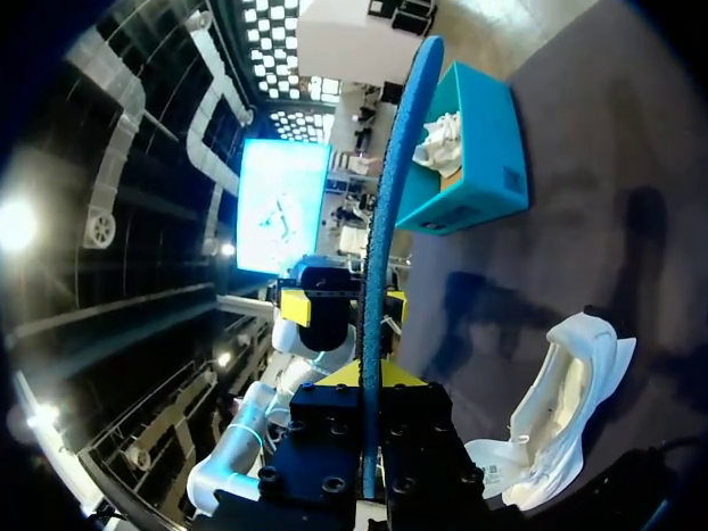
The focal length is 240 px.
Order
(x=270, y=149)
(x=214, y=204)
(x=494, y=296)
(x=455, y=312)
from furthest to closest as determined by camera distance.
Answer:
(x=214, y=204), (x=270, y=149), (x=455, y=312), (x=494, y=296)

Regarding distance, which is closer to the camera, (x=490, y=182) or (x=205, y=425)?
(x=490, y=182)

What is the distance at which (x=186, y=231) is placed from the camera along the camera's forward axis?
14.255 feet

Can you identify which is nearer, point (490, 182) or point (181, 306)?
point (490, 182)

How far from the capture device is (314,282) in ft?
0.957

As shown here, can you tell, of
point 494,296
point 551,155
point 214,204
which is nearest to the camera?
point 551,155

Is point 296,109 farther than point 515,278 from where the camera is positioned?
Yes

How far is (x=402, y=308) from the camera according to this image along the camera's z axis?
22.8cm

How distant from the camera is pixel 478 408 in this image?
1.174ft

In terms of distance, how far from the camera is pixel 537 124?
10.76 inches

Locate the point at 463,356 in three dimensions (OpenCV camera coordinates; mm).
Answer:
(239, 200, 459)

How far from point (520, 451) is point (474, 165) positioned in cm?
38.2

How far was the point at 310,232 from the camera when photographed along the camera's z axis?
5.678 feet

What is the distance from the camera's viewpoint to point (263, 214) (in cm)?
164.8

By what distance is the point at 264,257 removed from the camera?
5.862 ft

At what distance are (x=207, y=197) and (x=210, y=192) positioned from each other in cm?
13.4

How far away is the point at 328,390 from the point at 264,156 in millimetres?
1725

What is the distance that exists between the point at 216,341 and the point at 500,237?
6891mm

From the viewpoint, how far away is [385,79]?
14.258ft

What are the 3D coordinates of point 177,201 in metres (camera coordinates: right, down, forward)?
(-3.748, -1.354, 3.911)

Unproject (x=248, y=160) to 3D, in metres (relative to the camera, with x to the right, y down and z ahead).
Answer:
(-0.757, -0.742, 1.474)

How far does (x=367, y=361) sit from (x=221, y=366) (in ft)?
23.468

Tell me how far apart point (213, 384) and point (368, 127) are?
812.2 centimetres
